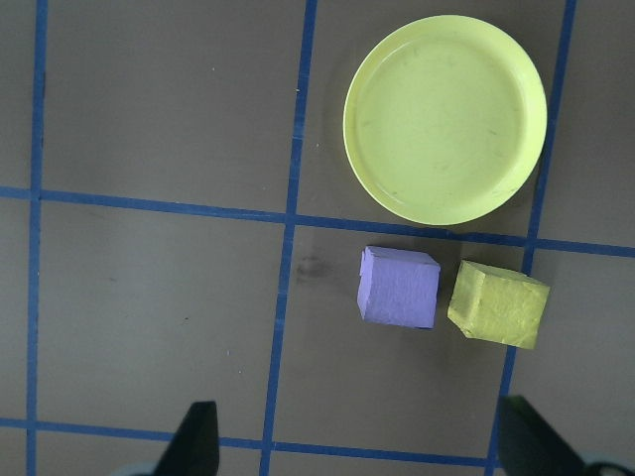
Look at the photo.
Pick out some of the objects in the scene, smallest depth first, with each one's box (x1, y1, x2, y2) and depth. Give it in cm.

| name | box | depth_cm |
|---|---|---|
| purple cube | [357, 246, 441, 328] | 39.5 |
| yellow cube | [448, 261, 550, 349] | 39.7 |
| yellow plate | [343, 16, 547, 225] | 42.7 |

